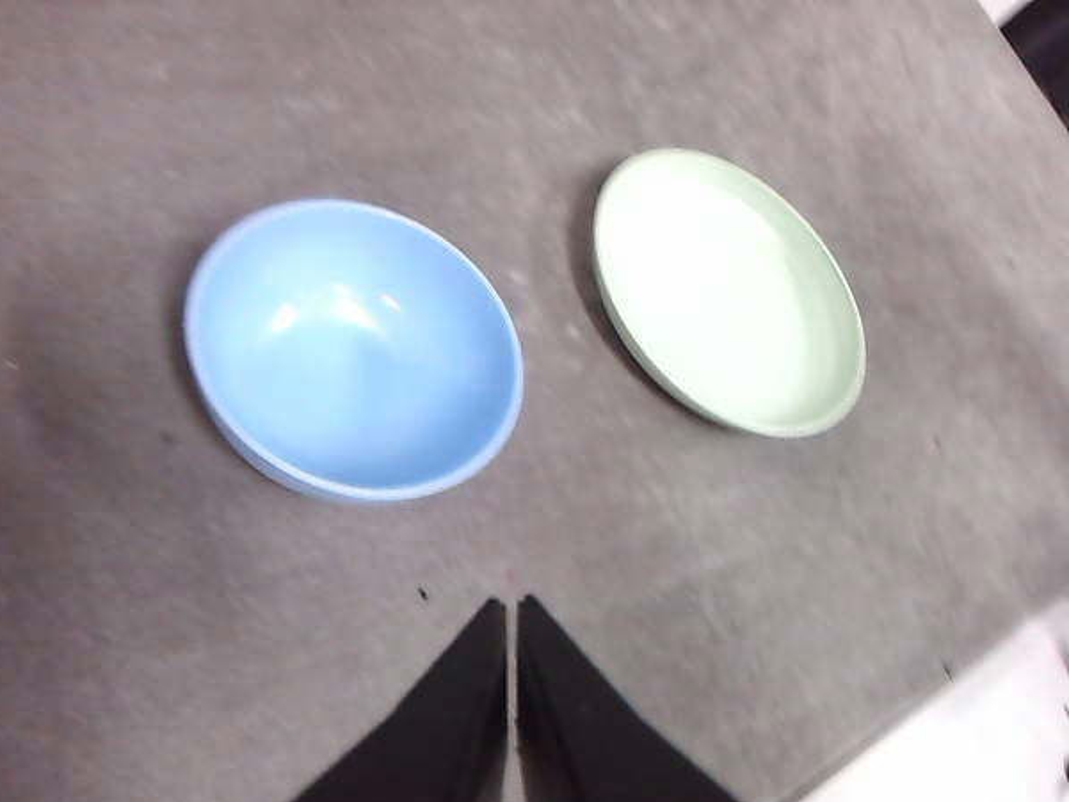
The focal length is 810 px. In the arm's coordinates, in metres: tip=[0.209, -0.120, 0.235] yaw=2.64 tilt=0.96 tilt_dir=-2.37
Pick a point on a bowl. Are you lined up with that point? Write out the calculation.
Bowl: at (354, 347)
Going straight down, the gripper lands at: (283, 796)
Error right in the picture ≈ 0.003 m
Error up in the picture ≈ 0.186 m
Picture right, in the arm's axes = (cos(yaw), sin(yaw)) = (cos(2.64), sin(2.64)) = (-0.877, 0.481)
Picture up, in the arm's axes = (-sin(yaw), cos(yaw)) = (-0.481, -0.877)
Move = error right · picture right + error up · picture up = 0.003 · (-0.877, 0.481) + 0.186 · (-0.481, -0.877) = (-0.092, -0.162) m
Goal = tip + move = (0.209, -0.120) + (-0.092, -0.162) = (0.117, -0.282) m
Length of the move = √((-0.092)² + (-0.162)²) = 0.186 m
Lined up (within 0.02 m)? 0.186 ≥ 0.02, so no
